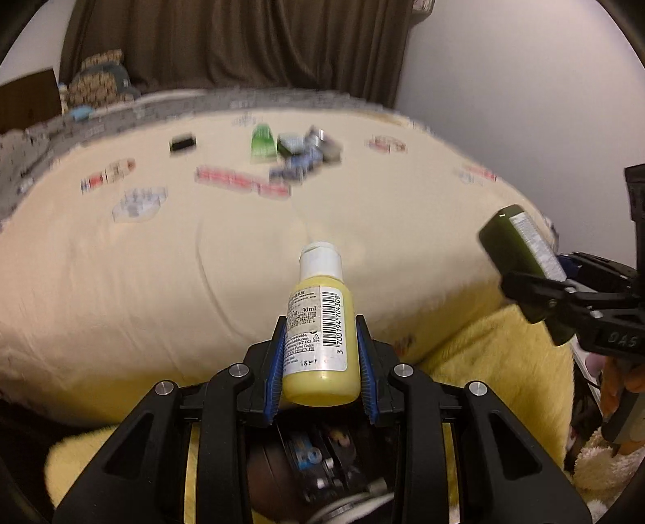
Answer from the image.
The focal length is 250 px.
**Give the depth of the spot at 525,171 relative to the camera. Answer in cm.**
100.0 centimeters

**I need to know if the spot at 363,112 is closer than 30 centimeters to the camera. True or false?**
false

**Camera distance of the spot at 459,170? Answer in cm.**
49.7 centimeters

**I'd like to know the distance between the spot at 416,338 and the spot at 537,299. Answer in cm.**
21.9 centimeters

**In this picture, how far from the camera is the spot at 409,455? Answer in cm.**
4.4 centimeters

